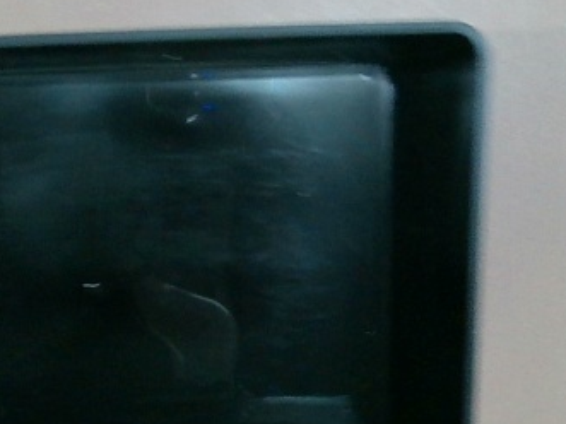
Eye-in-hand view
<question>Depth estimate for the surface at (x=303, y=313), please. [mm] A rough figure will do. Answer in JSON.</question>
<answer>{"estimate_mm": 347}</answer>
<question>Say the depth of the surface at (x=553, y=120). [mm] A rough figure will do. Answer in JSON.</question>
<answer>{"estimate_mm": 340}</answer>
<question>If I'm looking through this camera, how far away is the surface at (x=281, y=269)? [mm] A rough figure will do. Answer in JSON.</question>
<answer>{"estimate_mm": 341}</answer>
<question>depth of the surface at (x=248, y=212)
[mm] A rough figure will do. Answer in JSON.</question>
<answer>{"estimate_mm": 334}</answer>
